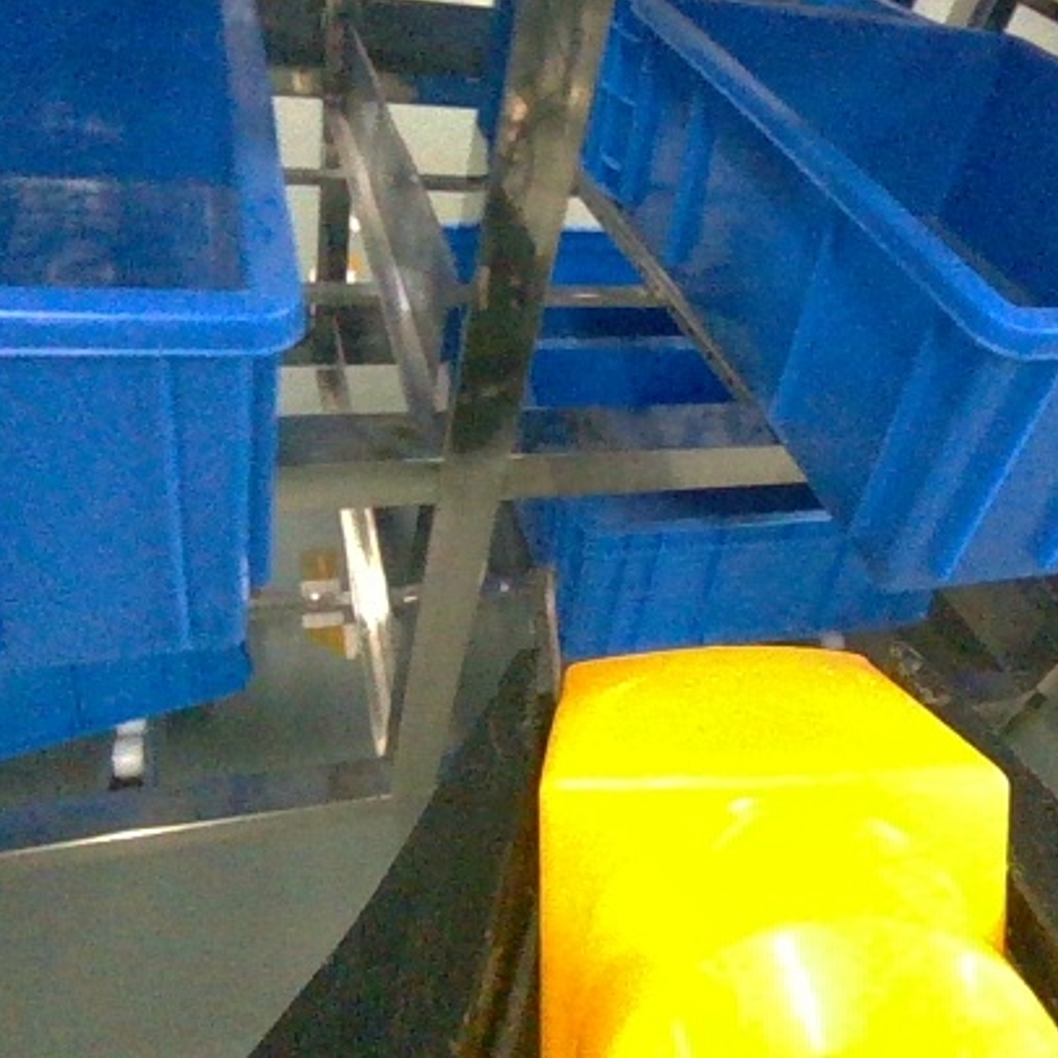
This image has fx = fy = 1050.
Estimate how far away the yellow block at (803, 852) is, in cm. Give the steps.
True span ≈ 3.0 cm
Edges: (543, 852), (1004, 852)
Span in the image = 1004 - 543 = 461 px
Distance from the camera = focal length * true span / span in the image = 1050 * 3.0 / 461 = 6.8 cm
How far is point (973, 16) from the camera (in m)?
1.24
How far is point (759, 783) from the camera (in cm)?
7.0
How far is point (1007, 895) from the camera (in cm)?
6.8
